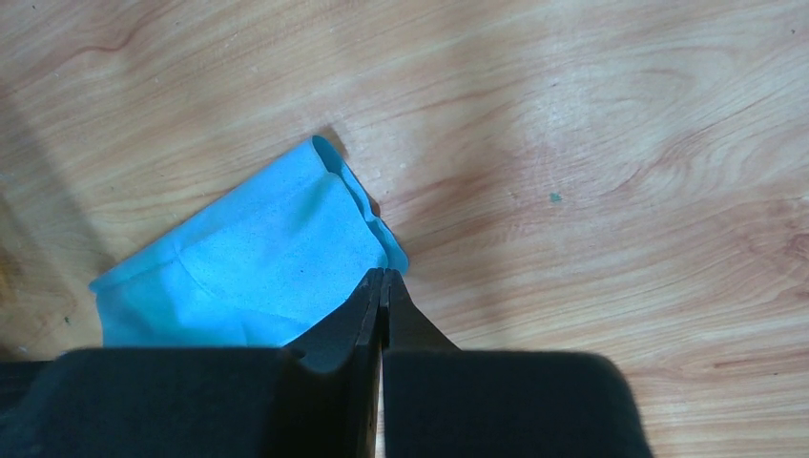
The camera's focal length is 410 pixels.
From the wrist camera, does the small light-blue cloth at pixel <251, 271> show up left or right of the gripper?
left
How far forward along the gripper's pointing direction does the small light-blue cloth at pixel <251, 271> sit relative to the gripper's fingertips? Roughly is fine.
1 centimeter
